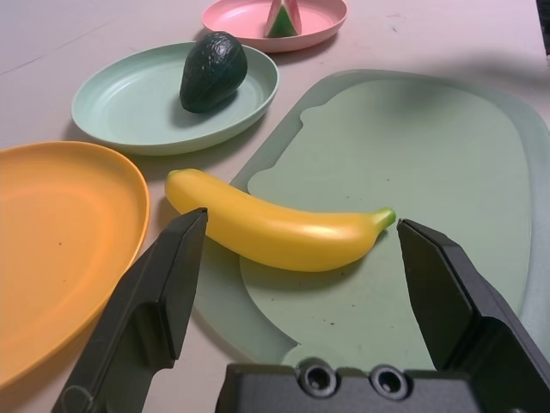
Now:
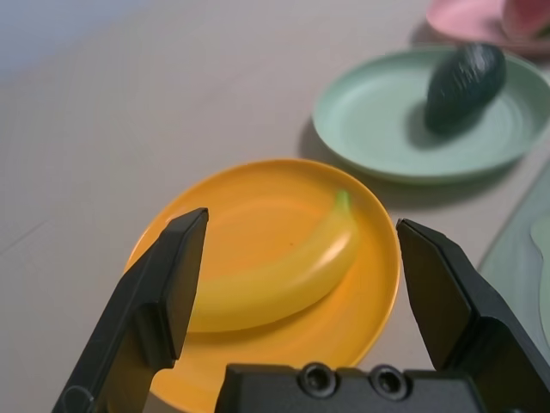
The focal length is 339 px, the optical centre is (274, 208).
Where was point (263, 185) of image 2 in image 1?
[16, 176]
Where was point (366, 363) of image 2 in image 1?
hidden
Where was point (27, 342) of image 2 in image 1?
out of view
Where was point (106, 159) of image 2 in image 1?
out of view
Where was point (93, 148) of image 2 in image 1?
out of view
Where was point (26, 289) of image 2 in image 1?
out of view
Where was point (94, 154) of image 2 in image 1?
out of view
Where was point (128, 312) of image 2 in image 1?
on the gripper
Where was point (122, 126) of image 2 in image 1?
out of view
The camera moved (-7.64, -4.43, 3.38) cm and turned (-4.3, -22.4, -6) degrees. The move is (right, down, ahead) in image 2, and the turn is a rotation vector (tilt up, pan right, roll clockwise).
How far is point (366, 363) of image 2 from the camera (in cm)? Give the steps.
In image 1: hidden, so can't triangulate
Estimated depth ≈ 19.1 cm
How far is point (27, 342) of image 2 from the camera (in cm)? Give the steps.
In image 1: out of view, so can't triangulate
Estimated depth ≈ 26.9 cm
